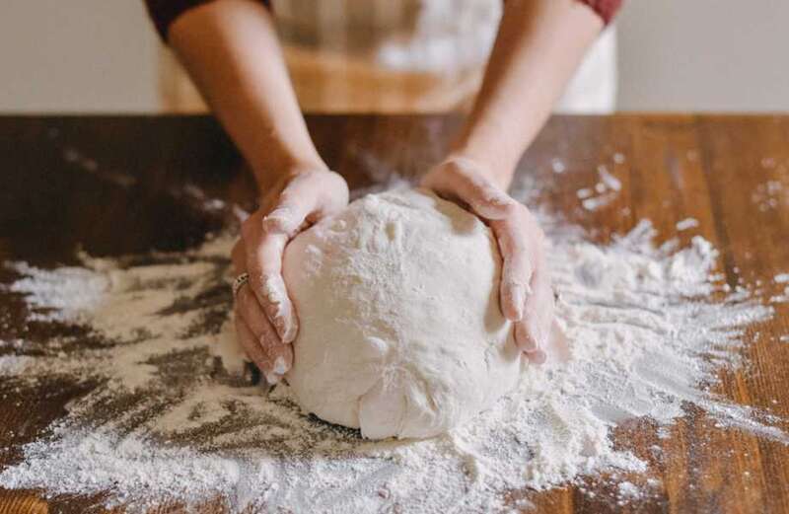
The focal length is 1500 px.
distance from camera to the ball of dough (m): 1.20
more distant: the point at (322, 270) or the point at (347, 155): point at (347, 155)
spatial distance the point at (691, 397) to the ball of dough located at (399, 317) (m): 0.26
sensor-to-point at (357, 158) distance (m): 1.55
